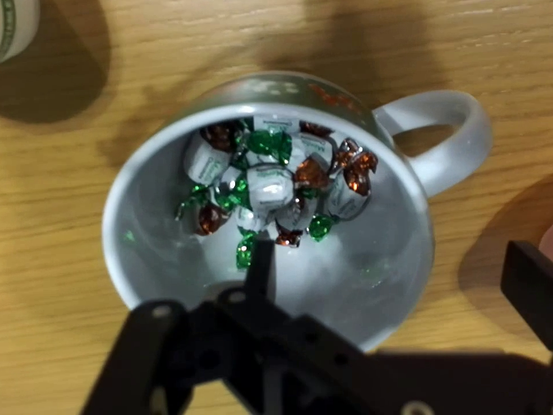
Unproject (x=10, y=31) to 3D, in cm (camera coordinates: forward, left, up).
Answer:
(18.3, 10.9, 7.2)

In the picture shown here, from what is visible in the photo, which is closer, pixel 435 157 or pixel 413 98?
pixel 435 157

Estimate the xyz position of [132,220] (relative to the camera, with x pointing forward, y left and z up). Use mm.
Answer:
(165, 55, -5)

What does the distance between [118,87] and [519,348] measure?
305 millimetres

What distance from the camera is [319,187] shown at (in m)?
0.199

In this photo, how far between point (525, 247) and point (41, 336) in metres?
0.310

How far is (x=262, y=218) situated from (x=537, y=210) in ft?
0.518

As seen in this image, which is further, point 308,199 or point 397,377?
point 308,199

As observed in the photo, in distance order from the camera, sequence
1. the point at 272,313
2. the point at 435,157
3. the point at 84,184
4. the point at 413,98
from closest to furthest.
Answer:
the point at 272,313 < the point at 435,157 < the point at 413,98 < the point at 84,184

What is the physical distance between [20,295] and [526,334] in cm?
34.1

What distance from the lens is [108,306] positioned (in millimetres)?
291

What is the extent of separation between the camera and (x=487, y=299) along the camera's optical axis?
26.6 centimetres

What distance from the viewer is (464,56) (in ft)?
0.645

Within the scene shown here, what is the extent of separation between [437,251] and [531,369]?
0.559 feet

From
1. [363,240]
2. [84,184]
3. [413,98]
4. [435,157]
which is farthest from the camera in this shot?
[84,184]

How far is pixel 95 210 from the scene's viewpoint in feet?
0.835

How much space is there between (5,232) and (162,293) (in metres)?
0.142

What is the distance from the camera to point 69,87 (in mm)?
220

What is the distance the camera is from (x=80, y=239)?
0.266m

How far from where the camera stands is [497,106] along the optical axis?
0.676 feet

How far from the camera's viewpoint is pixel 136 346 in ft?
0.318

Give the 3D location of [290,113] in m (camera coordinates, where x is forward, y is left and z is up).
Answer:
(0.126, -0.004, 0.028)
